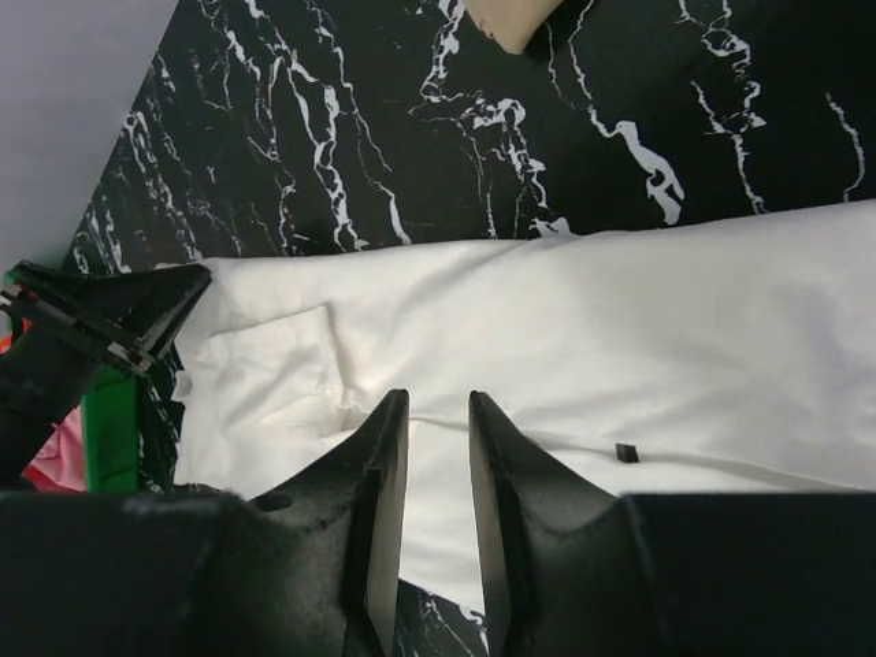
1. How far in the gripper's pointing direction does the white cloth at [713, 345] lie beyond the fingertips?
Along where the gripper points, the separation between its tips and the white cloth is 63 mm.
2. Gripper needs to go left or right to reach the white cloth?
To line up with the white cloth, the gripper must shift right.
